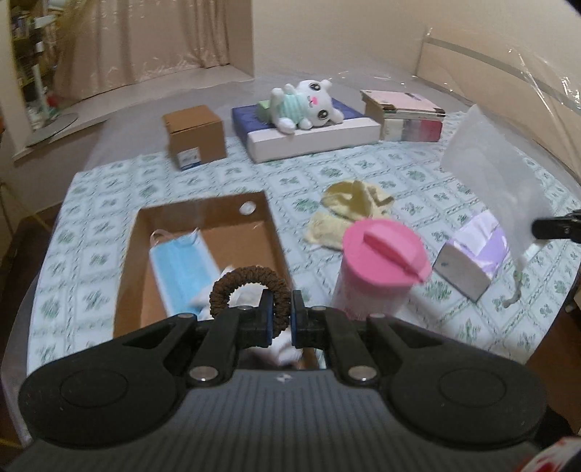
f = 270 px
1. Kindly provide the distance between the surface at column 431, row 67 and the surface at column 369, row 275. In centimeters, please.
Around 194.4 cm.
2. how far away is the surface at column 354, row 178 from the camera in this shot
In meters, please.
Its depth is about 0.579 m.
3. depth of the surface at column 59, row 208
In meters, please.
It's about 1.256 m away.
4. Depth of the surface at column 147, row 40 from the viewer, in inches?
55.9 in, roughly.
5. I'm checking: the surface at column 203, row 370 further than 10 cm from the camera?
nope
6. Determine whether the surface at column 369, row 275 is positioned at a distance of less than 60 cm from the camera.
yep
